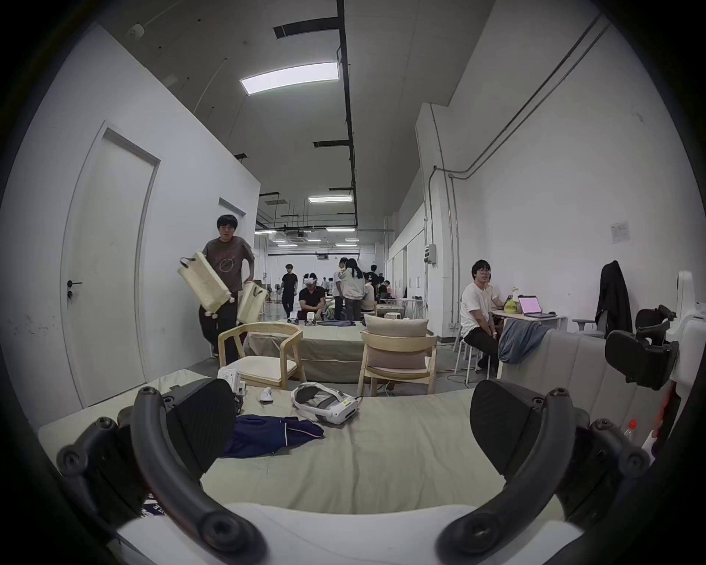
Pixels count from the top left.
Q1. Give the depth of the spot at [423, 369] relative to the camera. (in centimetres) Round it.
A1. 134 cm

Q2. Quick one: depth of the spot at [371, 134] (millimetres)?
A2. 4916 mm

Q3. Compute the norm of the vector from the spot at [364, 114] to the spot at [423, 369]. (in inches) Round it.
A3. 220 in

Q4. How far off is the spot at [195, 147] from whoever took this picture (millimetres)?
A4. 1725 mm

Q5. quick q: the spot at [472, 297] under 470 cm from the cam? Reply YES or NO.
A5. YES

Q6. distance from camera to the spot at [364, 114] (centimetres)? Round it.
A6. 415 cm

